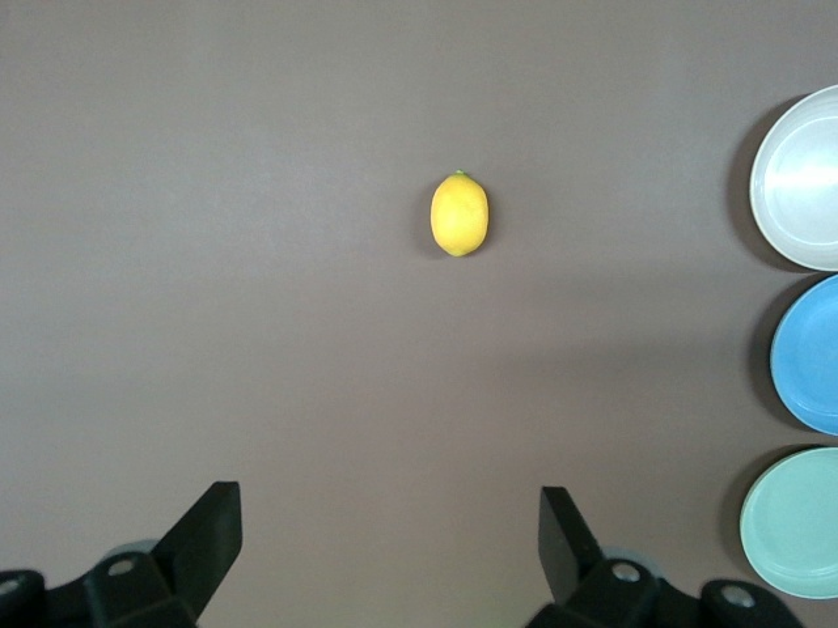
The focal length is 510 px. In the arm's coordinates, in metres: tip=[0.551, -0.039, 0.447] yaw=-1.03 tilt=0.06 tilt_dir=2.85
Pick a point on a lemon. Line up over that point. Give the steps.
Lemon: at (458, 206)
Spot straight below the gripper: (430, 324)
Offset right in the image ≈ 0.033 m
Offset up in the image ≈ 0.132 m
Image right, in the arm's axes = (cos(yaw), sin(yaw)) = (cos(-1.03), sin(-1.03)) = (0.515, -0.857)
Image up, in the arm's axes = (-sin(yaw), cos(yaw)) = (0.857, 0.515)
Move = offset right × image right + offset up × image up = 0.033 × (0.515, -0.857) + 0.132 × (0.857, 0.515) = (0.130, 0.040) m
Target = tip + move = (0.551, -0.039) + (0.130, 0.040) = (0.681, 0.001) m
Length of the move = √(0.130² + 0.040²) = 0.136 m
Lined up already (within 0.02 m)? 0.136 ≥ 0.02, so no
